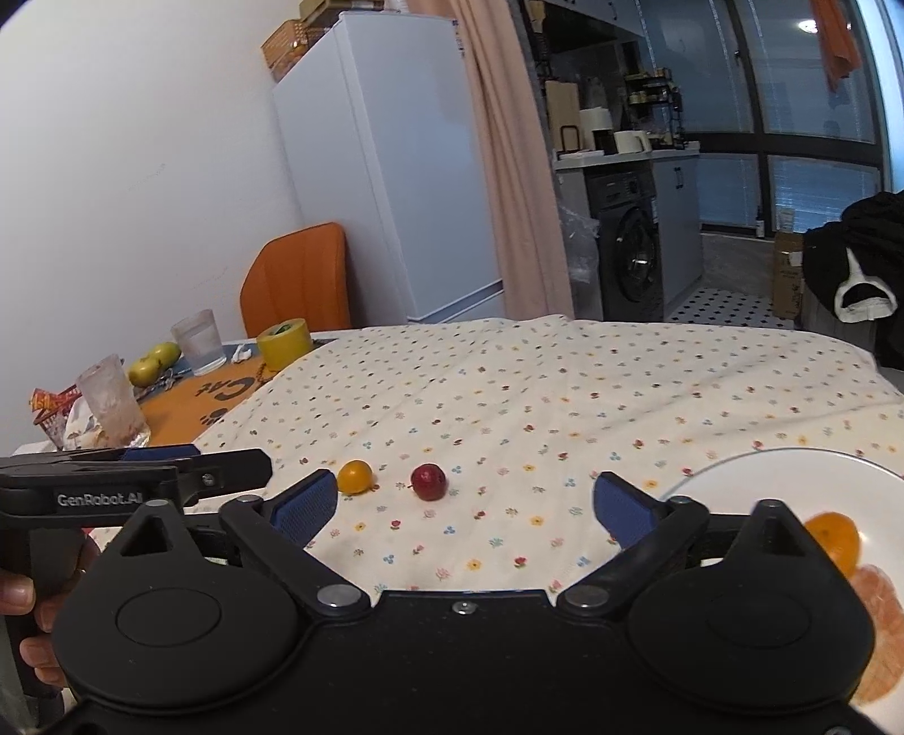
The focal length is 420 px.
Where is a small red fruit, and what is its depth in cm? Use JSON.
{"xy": [428, 480], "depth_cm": 27.5}
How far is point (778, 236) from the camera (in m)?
1.73
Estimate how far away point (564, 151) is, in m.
1.48
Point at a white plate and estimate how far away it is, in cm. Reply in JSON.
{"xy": [817, 480], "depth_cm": 16.8}
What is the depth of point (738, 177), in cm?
198.3
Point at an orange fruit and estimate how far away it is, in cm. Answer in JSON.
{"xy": [356, 475], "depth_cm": 29.6}
